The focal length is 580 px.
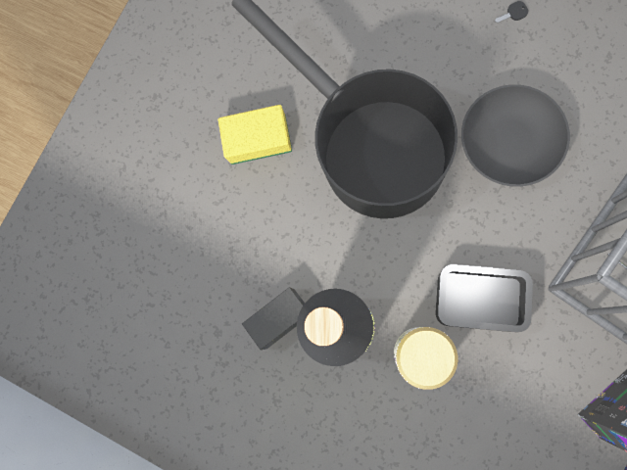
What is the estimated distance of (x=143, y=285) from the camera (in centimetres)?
79.9

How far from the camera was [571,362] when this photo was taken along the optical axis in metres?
0.720

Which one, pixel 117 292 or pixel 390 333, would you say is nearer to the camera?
pixel 390 333

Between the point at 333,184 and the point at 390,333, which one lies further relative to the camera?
the point at 390,333

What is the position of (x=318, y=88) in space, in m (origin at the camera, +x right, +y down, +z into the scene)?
(0.007, -0.180, 0.718)

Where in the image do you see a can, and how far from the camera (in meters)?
[425, 357], 0.623 meters

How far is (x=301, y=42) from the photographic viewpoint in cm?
82.9

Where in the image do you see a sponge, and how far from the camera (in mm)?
[255,134], 776 mm

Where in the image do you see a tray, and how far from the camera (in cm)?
[484,298], 74.2 cm

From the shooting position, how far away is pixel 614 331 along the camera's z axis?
2.322 feet

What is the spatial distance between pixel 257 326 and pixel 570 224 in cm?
42.2

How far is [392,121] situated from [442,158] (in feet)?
0.275

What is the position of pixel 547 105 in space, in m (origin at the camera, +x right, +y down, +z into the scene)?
(0.304, -0.169, 0.753)

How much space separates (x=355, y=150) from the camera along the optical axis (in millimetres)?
791

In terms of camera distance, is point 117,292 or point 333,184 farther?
point 117,292

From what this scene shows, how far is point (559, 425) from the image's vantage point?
71.0 centimetres

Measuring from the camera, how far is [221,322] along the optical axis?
2.554 ft

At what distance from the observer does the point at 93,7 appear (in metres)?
1.951

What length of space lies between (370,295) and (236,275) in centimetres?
18.1

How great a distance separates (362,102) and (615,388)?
476 mm
